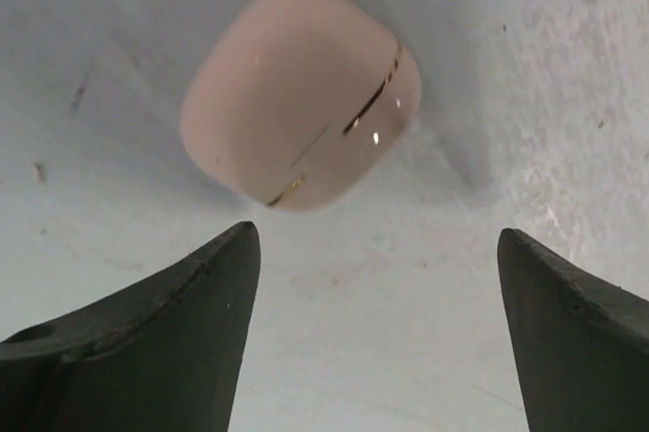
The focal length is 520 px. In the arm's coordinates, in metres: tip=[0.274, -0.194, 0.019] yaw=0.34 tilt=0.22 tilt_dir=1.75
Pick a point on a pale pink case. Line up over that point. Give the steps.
Pale pink case: at (299, 108)
Spot straight below the gripper: (373, 209)
Offset right in the picture ~ -0.017 m
Offset up in the picture ~ 0.046 m
Picture right, in the arm's axes = (cos(yaw), sin(yaw)) = (cos(0.34), sin(0.34)) = (0.943, 0.333)
Picture up, in the arm's axes = (-sin(yaw), cos(yaw)) = (-0.333, 0.943)
Move = offset right * picture right + offset up * picture up = -0.017 * (0.943, 0.333) + 0.046 * (-0.333, 0.943) = (-0.031, 0.038) m
New position = tip + move = (0.274, -0.194) + (-0.031, 0.038) = (0.243, -0.156) m
Distance to move = sqrt((-0.031)**2 + 0.038**2) = 0.049 m
Already lined up (within 0.02 m)? 0.049 >= 0.02, so no
